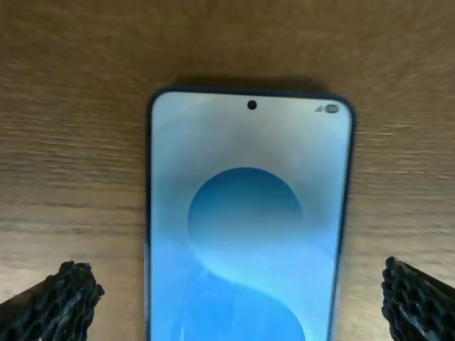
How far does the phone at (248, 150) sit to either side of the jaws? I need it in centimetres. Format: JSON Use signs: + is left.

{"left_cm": -0.3}

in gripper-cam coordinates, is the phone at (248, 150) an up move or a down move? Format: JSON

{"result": "up"}

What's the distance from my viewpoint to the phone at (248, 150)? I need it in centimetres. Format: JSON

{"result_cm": 11.5}

